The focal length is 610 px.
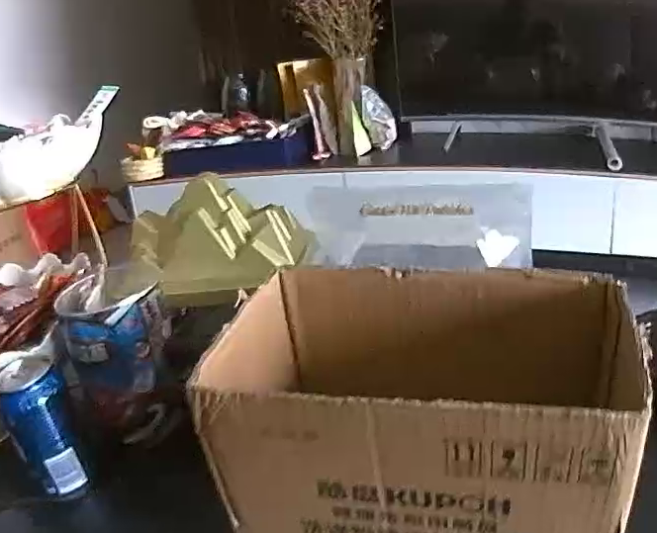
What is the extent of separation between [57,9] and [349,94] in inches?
76.19

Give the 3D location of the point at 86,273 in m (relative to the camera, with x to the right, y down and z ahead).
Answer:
(-0.265, -0.002, 0.634)

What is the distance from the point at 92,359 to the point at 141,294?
0.067 m

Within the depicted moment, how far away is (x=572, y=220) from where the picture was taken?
1346mm

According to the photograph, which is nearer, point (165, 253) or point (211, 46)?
point (165, 253)

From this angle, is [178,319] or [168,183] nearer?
[178,319]

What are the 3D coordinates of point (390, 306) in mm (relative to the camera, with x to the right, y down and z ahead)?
(42, 27, 415)

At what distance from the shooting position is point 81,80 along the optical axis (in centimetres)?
282.9

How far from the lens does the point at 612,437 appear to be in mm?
241

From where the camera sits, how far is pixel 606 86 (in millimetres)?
1470

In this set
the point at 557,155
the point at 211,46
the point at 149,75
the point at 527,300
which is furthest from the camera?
the point at 149,75

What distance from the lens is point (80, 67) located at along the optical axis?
9.201 ft

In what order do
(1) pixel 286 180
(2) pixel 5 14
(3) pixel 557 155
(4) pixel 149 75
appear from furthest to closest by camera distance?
(4) pixel 149 75
(2) pixel 5 14
(1) pixel 286 180
(3) pixel 557 155

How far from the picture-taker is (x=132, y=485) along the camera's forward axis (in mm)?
463

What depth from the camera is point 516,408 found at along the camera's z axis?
9.92 inches

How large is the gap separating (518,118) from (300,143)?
23.15 inches

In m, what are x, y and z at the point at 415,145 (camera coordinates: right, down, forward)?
(0.224, -0.330, 1.615)

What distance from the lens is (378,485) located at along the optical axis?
296 millimetres

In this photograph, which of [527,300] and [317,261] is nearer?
[527,300]

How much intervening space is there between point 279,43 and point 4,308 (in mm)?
1384

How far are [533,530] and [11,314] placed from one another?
1.713 feet

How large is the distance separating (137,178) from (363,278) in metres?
1.389

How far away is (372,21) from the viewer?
5.125ft
